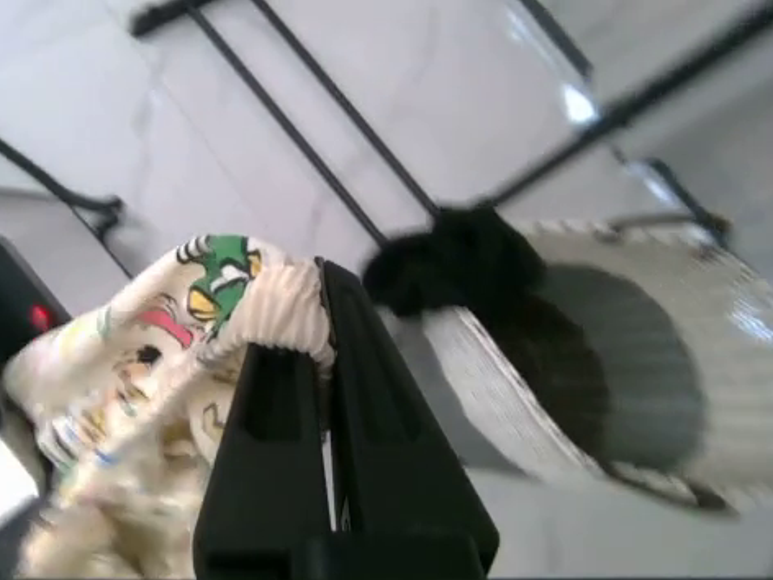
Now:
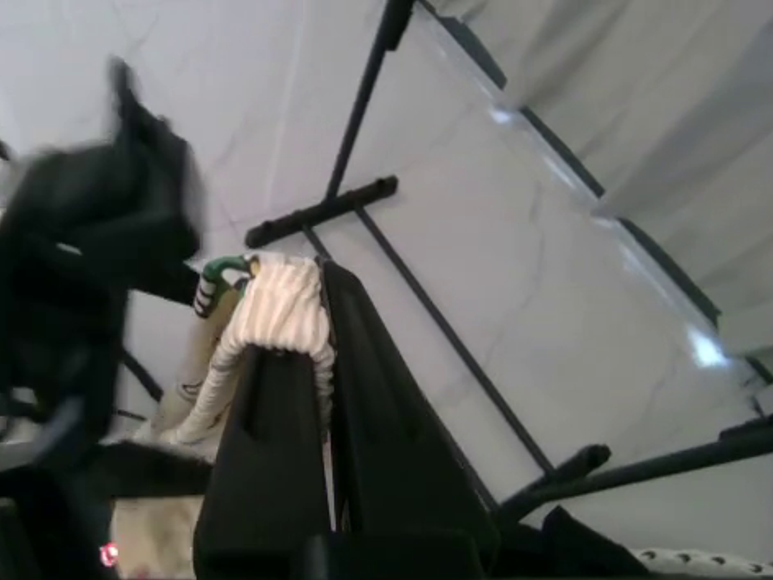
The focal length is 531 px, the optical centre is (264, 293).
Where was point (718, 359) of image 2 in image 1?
[589, 115]
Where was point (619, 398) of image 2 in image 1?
[502, 155]
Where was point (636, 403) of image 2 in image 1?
[516, 158]
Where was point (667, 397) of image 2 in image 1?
[543, 150]
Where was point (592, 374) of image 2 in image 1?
[479, 135]
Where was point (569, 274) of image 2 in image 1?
[458, 42]
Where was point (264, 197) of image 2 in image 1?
out of view
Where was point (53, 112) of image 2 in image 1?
out of view
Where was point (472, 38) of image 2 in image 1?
out of view
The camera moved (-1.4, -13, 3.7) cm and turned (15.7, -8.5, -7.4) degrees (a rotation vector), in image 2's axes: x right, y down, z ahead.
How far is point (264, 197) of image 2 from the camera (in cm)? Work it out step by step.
In image 1: out of view, so can't triangulate
Depth by eye ≈ 123.8 cm
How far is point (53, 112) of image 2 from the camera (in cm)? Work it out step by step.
In image 1: out of view, so can't triangulate
Depth by eye ≈ 127.4 cm
